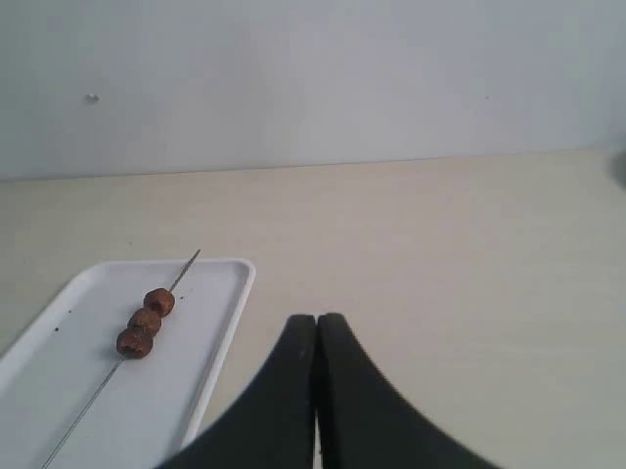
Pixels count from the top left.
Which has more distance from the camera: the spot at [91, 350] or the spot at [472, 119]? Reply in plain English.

Given the spot at [472, 119] and the spot at [91, 350], the farther one from the lens is the spot at [472, 119].

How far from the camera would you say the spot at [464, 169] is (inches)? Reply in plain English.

Seen from the camera, the spot at [464, 169] lies at a depth of 24.6 inches.

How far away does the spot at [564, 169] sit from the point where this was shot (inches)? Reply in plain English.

In camera coordinates, the spot at [564, 169] has a depth of 23.3 inches.

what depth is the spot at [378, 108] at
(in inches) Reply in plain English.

From where the picture was taken, the spot at [378, 108] is about 24.6 inches away.

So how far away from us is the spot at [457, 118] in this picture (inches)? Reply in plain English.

The spot at [457, 118] appears at a camera distance of 24.4 inches.

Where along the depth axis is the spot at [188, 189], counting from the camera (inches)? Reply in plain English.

The image puts the spot at [188, 189] at a depth of 26.2 inches.

